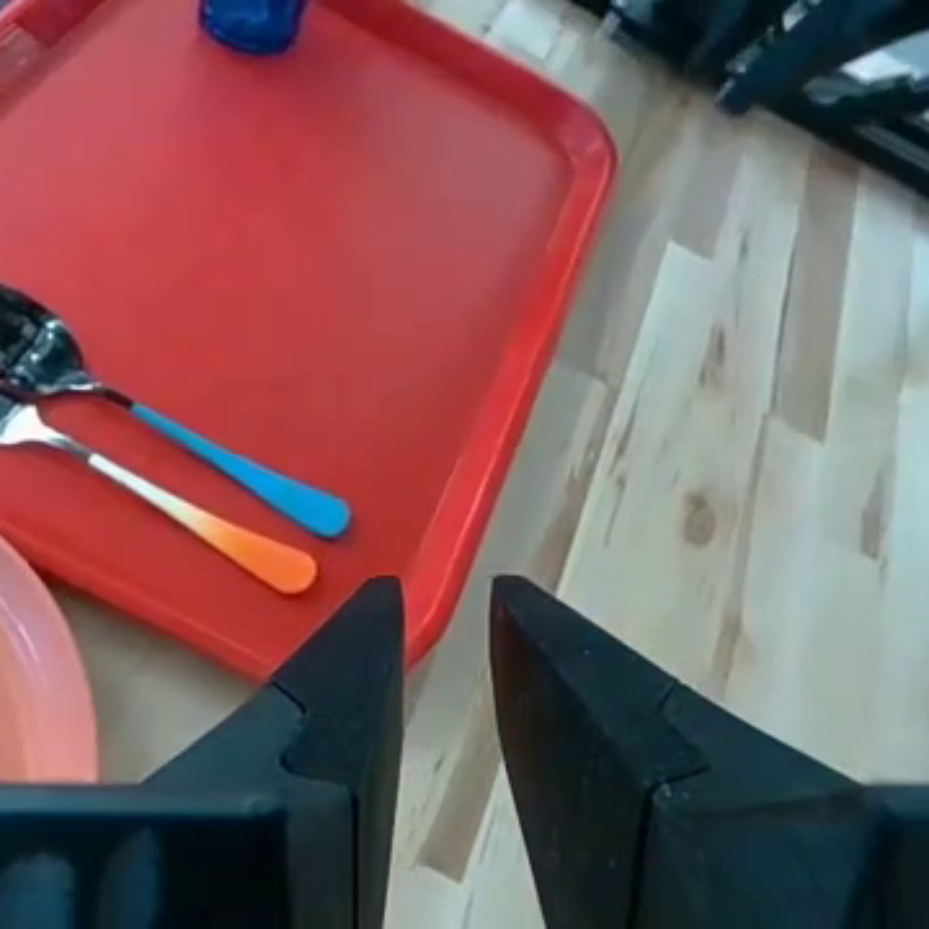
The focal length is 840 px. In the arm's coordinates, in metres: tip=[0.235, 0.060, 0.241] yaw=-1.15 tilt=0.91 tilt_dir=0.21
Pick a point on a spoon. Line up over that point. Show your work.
Spoon: pixel (267, 481)
Spot straight below the gripper: (241, 843)
Error right in the picture ~ -0.001 m
Error up in the picture ~ 0.155 m
Picture right, in the arm's axes = (cos(yaw), sin(yaw)) = (cos(-1.15), sin(-1.15)) = (0.408, -0.913)
Picture up, in the arm's axes = (-sin(yaw), cos(yaw)) = (0.913, 0.408)
Move = error right * picture right + error up * picture up = -0.001 * (0.408, -0.913) + 0.155 * (0.913, 0.408) = (0.141, 0.064) m
New position = tip + move = (0.235, 0.060) + (0.141, 0.064) = (0.376, 0.124) m
Distance to move = sqrt(0.141**2 + 0.064**2) = 0.155 m
Lined up before moving (within 0.02 m)? 0.155 >= 0.02, so no
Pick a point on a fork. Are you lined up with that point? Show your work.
Fork: pixel (130, 491)
Spot straight below the gripper: (241, 843)
Error right in the picture ~ -0.061 m
Error up in the picture ~ 0.142 m
Picture right, in the arm's axes = (cos(yaw), sin(yaw)) = (cos(-1.15), sin(-1.15)) = (0.408, -0.913)
Picture up, in the arm's axes = (-sin(yaw), cos(yaw)) = (0.913, 0.408)
Move = error right * picture right + error up * picture up = -0.061 * (0.408, -0.913) + 0.142 * (0.913, 0.408) = (0.105, 0.114) m
New position = tip + move = (0.235, 0.060) + (0.105, 0.114) = (0.340, 0.174) m
Distance to move = sqrt(0.105**2 + 0.114**2) = 0.155 m
Lined up (within 0.02 m)? 0.155 >= 0.02, so no
